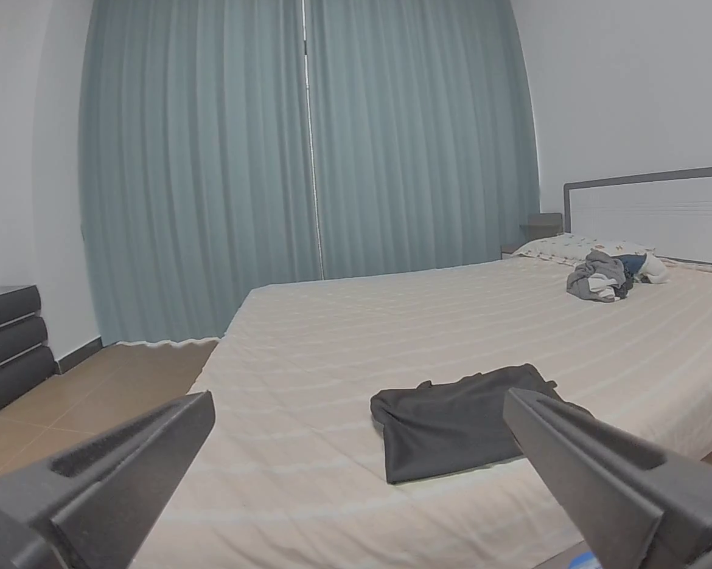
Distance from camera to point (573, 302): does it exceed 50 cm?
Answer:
yes
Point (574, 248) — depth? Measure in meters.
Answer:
approx. 1.445 m
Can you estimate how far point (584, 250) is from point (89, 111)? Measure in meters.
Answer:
approx. 3.159 m
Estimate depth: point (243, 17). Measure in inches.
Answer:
approx. 62.5 in
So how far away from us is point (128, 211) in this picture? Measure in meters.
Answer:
approx. 1.754 m
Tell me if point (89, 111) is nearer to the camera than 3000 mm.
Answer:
yes
